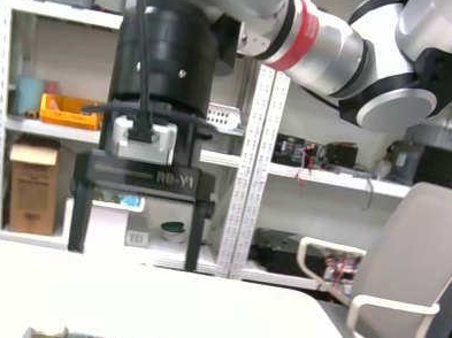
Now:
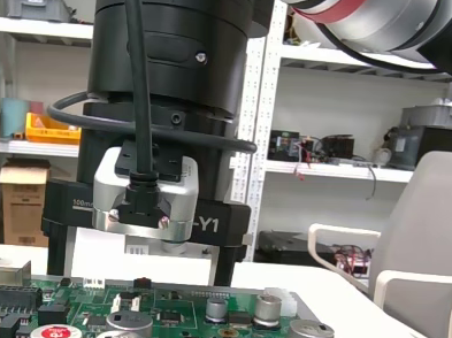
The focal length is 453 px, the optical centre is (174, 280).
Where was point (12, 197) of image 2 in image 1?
[20, 174]
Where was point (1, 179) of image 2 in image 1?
[12, 157]
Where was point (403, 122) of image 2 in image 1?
[406, 137]
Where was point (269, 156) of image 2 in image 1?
[273, 159]
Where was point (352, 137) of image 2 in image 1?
[356, 146]
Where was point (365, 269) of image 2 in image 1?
[352, 276]
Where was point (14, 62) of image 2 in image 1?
[33, 39]
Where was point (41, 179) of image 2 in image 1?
[51, 160]
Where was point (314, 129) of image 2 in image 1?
[320, 135]
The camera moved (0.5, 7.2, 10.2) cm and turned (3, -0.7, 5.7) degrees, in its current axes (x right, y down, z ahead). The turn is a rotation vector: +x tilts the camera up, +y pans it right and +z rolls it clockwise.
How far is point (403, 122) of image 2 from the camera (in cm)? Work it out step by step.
Same point in image 1: (406, 137)
Lens distortion: small
Without the rotation = (406, 137) rotated by (-3, 0.7, -5.7) degrees = (395, 140)
Disparity in y = 140 - 122 = 18 px
Pixels from centre = 140 - 280 = -140 px
Depth = (focal length * move down - pixels from centre * move ahead) / disparity = (453 * 7.2 - (-140) * 10.2) / 18 = (3261.6 - (-1428)) / 18 = 4689.6 / 18 = 260.5 cm
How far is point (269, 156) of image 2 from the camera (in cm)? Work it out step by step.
Same point in image 1: (273, 159)
Lens distortion: small
Without the rotation = (273, 159) rotated by (-3, 0.7, -5.7) degrees = (266, 174)
Disparity in y = 174 - 156 = 18 px
Pixels from centre = 174 - 280 = -106 px
Depth = (focal length * move down - pixels from centre * move ahead) / disparity = (453 * 7.2 - (-106) * 10.2) / 18 = (3261.6 - (-1081.2)) / 18 = 4342.8 / 18 = 241.3 cm
